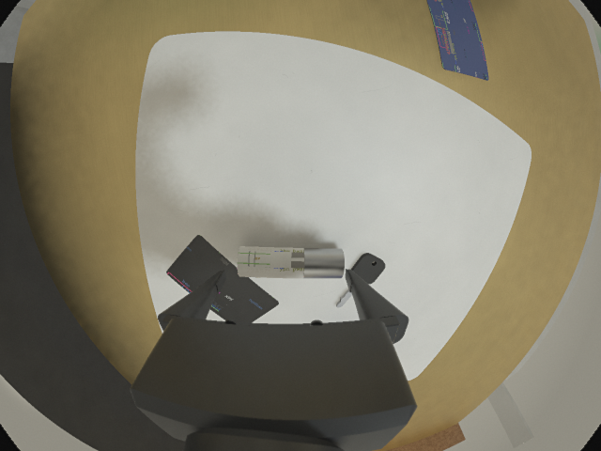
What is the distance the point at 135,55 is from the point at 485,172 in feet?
0.954

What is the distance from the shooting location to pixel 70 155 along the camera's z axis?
11.7 centimetres

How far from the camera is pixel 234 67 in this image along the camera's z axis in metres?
0.110

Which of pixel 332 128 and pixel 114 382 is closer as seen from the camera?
pixel 332 128

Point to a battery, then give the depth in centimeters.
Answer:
(290,262), 14.0 centimeters

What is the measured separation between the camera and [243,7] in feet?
0.305

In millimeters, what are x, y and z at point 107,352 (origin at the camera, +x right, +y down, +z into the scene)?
(-312, 206, 223)

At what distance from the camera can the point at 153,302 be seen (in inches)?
6.92

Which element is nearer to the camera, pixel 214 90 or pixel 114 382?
pixel 214 90

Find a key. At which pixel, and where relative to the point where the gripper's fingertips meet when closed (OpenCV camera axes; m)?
[365, 272], offset (0.061, 0.005, 0.023)

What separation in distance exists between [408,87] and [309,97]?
0.224 feet

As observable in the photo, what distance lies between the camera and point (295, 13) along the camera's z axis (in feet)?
0.319

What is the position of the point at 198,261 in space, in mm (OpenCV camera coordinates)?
(-78, 28, 159)

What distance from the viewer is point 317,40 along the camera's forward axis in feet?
0.345

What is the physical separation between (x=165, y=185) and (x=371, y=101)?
149 millimetres

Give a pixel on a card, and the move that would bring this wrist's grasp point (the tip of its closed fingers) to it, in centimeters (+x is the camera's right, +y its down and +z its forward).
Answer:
(235, 290), offset (-4.2, 2.1, 2.8)

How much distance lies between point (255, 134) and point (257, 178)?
0.028 metres

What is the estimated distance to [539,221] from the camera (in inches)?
6.46

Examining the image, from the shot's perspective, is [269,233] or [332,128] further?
[269,233]

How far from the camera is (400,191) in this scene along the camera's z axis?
0.476 feet
